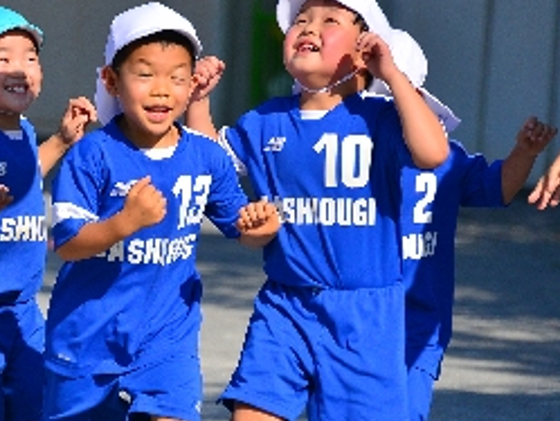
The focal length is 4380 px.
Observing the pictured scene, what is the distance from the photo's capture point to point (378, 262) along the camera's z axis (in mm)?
11469

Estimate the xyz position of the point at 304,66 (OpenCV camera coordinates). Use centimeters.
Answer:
(7, -38, 1168)

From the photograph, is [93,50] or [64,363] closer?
[64,363]

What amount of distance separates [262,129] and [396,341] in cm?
72

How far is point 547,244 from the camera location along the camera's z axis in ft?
95.9

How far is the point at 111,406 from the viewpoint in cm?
1114

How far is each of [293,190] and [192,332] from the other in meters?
0.50

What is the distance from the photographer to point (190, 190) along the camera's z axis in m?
11.3

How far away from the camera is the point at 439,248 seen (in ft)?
41.2

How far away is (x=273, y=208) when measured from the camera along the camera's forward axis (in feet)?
36.9

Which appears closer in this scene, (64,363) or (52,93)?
(64,363)

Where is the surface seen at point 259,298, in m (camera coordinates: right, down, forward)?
(-0.05, 0.23, 11.60)

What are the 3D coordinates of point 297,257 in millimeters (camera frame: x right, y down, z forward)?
(47, 123, 11430)

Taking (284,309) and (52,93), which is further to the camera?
(52,93)

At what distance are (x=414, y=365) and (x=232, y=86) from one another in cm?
2485

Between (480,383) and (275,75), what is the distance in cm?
1686

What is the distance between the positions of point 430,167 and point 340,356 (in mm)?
574

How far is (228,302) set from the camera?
23379 millimetres

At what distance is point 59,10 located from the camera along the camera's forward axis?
37.0 m

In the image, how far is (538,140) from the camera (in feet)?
38.0

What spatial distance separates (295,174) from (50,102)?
25460mm
